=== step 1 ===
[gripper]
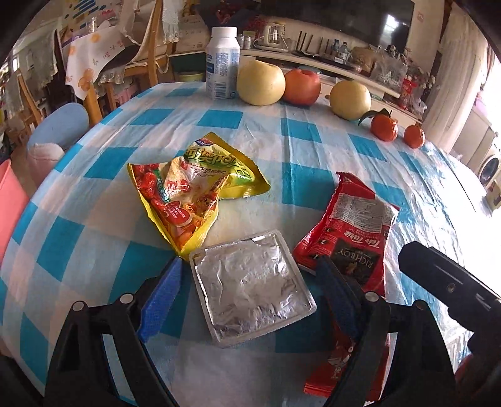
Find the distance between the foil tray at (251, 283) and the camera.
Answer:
Approximately 10.5 cm.
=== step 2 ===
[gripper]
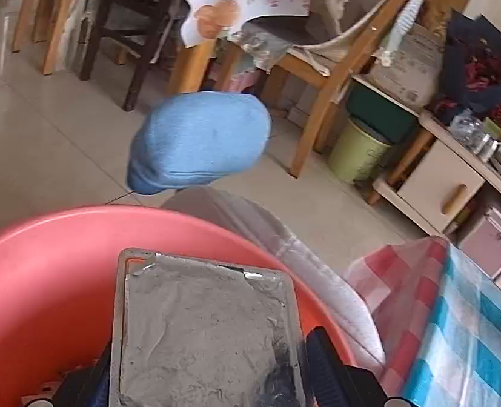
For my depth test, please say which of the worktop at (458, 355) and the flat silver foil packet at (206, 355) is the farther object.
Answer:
The worktop.
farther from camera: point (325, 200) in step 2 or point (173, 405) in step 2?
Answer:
Point (325, 200) in step 2.
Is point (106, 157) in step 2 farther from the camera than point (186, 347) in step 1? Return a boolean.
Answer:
True
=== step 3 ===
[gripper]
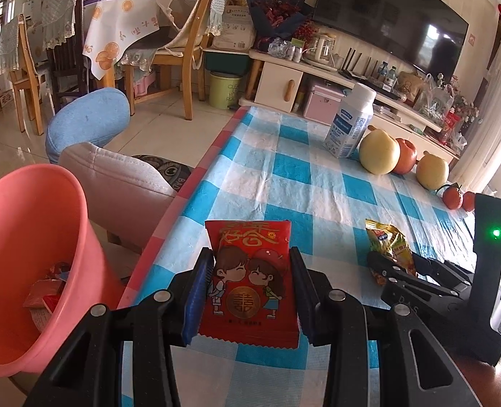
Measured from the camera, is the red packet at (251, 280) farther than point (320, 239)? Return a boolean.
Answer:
False
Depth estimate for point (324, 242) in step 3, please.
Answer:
Approximately 23.0 cm.
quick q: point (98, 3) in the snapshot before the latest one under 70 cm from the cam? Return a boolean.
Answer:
False
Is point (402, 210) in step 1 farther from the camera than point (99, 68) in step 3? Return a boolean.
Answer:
False
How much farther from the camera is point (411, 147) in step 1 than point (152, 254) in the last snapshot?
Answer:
10.9 cm.
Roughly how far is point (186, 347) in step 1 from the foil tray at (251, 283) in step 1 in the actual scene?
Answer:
Approximately 5.6 cm.
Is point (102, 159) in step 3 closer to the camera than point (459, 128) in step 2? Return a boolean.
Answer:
True
